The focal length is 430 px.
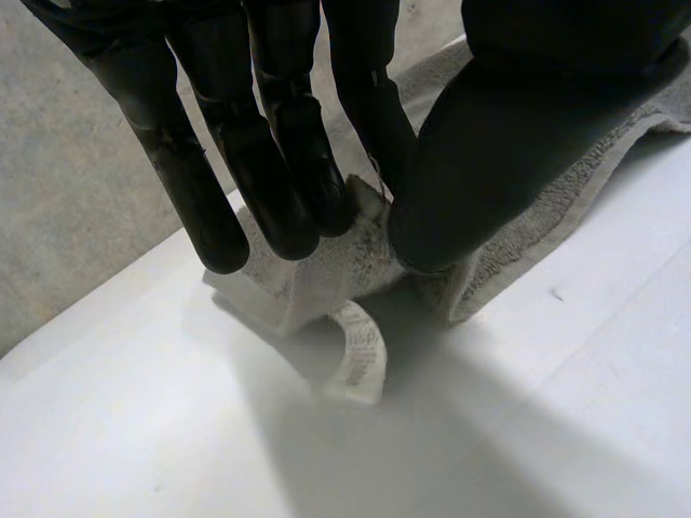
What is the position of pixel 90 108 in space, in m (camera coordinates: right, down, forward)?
(-0.315, -0.189, 0.515)

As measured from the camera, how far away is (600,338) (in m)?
0.151

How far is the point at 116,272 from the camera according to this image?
575 mm

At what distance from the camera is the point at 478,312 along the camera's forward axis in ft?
0.613

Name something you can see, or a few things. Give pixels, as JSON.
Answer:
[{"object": "white label", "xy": [364, 362]}]

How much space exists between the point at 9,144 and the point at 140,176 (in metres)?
0.141

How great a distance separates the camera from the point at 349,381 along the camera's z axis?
0.627 feet

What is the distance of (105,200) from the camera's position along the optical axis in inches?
21.63

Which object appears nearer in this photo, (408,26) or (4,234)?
(4,234)

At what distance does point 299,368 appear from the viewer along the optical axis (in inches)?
8.52

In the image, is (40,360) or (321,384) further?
(40,360)

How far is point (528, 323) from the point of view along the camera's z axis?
0.560ft

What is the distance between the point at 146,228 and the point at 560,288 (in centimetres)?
54.7

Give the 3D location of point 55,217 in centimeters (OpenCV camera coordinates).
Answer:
(-36.7, -5.7, 53.0)

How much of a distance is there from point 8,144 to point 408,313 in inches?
21.11

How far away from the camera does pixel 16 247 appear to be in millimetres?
521

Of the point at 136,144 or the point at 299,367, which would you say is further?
the point at 136,144

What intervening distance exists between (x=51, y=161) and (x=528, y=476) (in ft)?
1.958
